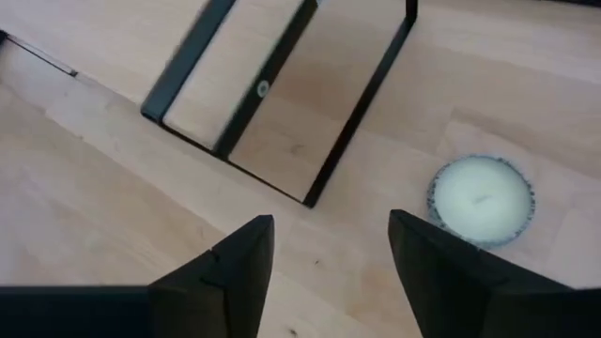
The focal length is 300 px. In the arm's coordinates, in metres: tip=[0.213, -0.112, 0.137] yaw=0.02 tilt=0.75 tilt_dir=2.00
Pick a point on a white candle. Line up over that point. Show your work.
White candle: pixel (481, 199)
Where the gripper would land: (380, 248)
Gap right in the picture ≈ 0.071 m
Gap up in the picture ≈ 0.028 m
Picture right, in the arm's axes = (cos(yaw), sin(yaw)) = (cos(0.02), sin(0.02)) = (1.000, 0.020)
Picture up, in the arm's axes = (-sin(yaw), cos(yaw)) = (-0.020, 1.000)
Move = gap right × picture right + gap up × picture up = 0.071 × (1.000, 0.020) + 0.028 × (-0.020, 1.000) = (0.070, 0.029) m
New position = tip + move = (0.213, -0.112) + (0.070, 0.029) = (0.283, -0.083) m
Length of the move = √(0.070² + 0.029²) = 0.076 m
Lined up already (within 0.02 m)? 0.076 ≥ 0.02, so no
